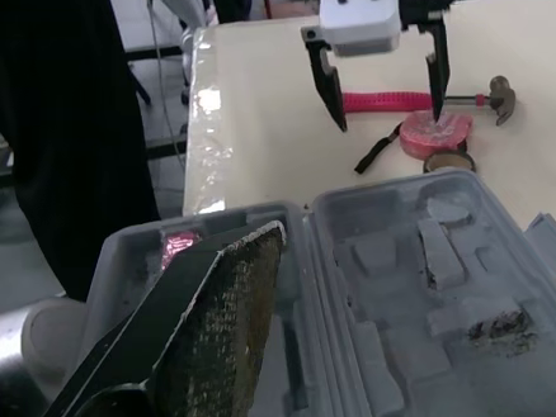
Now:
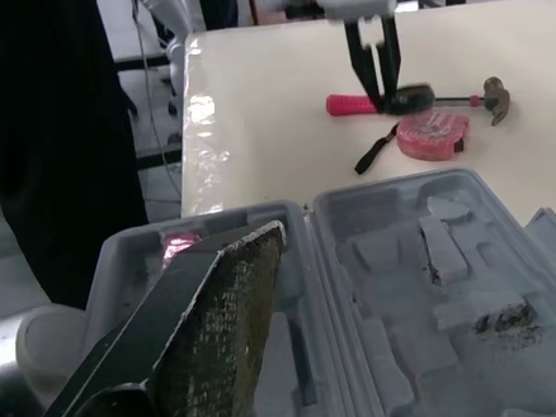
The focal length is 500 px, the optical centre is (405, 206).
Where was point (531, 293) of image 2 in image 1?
[527, 300]
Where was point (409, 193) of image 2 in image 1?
[409, 195]
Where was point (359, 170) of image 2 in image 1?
[360, 170]
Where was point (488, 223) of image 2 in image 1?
[487, 227]
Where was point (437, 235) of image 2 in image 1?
[435, 238]
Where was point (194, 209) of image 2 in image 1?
[196, 207]
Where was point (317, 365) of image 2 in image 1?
[310, 369]
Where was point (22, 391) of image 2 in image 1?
[26, 383]
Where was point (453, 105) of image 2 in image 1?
[458, 104]
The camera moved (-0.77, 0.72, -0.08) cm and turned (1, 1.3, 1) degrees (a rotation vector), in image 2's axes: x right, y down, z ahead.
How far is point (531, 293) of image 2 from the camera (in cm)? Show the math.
In image 1: (527, 300)
Lens distortion: small
Corrected for the turn = (527, 300) rotated by (-1, -1.3, -1) degrees = (517, 306)
Disparity in x = 517 - 531 = -14 px
Pixels from centre = 517 - 405 = 112 px
Depth = (focal length × move right - pixels from centre × move ahead) / disparity = (500 × (-0.77) - 112 × (-0.08)) / (-14) = (-385 - (-8.96)) / (-14) = -376.04 / (-14) = 26.9 cm
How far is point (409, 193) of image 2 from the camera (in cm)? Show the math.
In image 1: (409, 195)
Lens distortion: small
Corrected for the turn = (409, 195) rotated by (-1, -1.3, -1) degrees = (398, 204)
Disparity in x = 398 - 409 = -11 px
Pixels from centre = 398 - 405 = -7 px
Depth = (focal length × move right - pixels from centre × move ahead) / disparity = (500 × (-0.77) - (-7) × (-0.08)) / (-11) = (-385 - 0.56) / (-11) = -385.56 / (-11) = 35.1 cm
